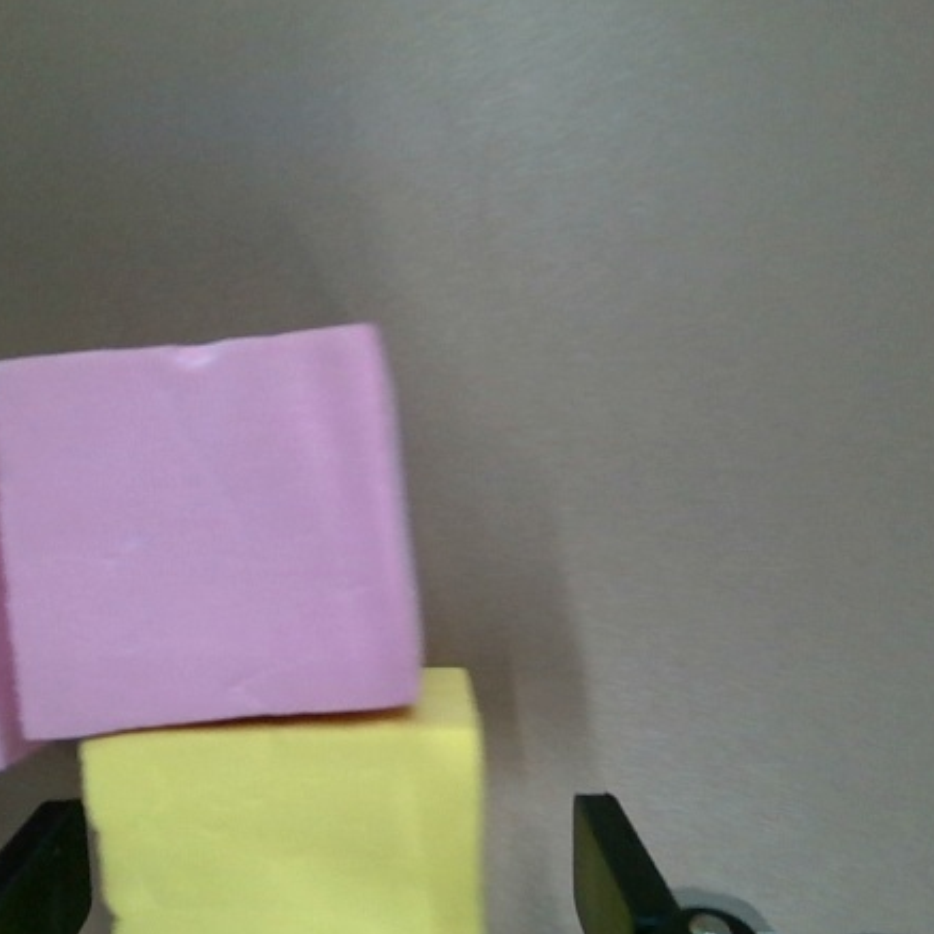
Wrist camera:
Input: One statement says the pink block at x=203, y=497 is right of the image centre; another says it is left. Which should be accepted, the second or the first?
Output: The second
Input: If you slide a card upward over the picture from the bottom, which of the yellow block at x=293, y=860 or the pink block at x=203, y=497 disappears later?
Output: The pink block
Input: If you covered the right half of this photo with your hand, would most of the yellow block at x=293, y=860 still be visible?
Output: Yes
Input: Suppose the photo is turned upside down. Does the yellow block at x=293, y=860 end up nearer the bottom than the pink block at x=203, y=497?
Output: No
